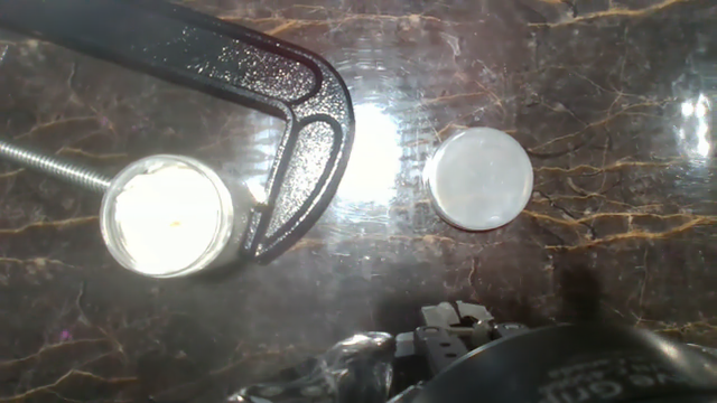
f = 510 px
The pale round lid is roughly 63 millimeters across.
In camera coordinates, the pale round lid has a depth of 314 millimeters.
